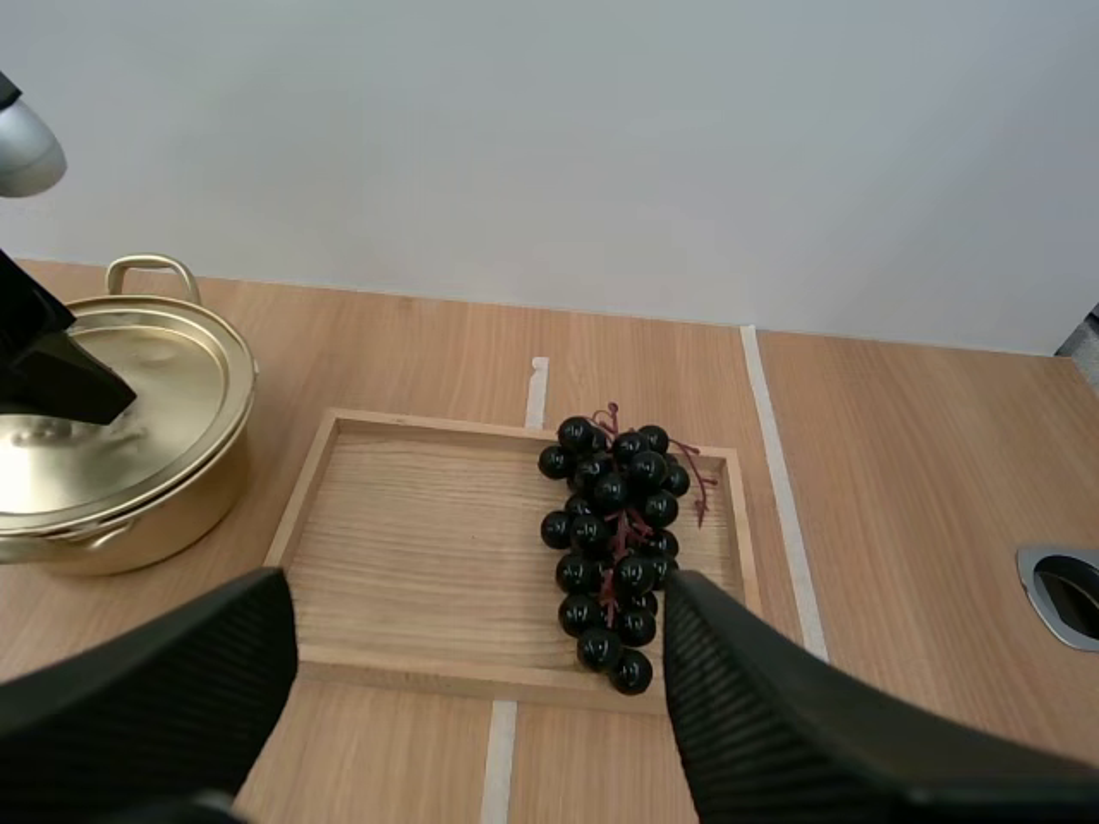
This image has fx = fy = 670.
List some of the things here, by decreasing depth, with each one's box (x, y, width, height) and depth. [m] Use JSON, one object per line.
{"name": "wooden tray", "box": [266, 410, 495, 302], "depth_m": 0.372}
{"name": "gold pot lid", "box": [0, 256, 256, 278], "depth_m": 0.365}
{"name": "black grape bunch", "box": [537, 403, 179, 292], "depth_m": 0.356}

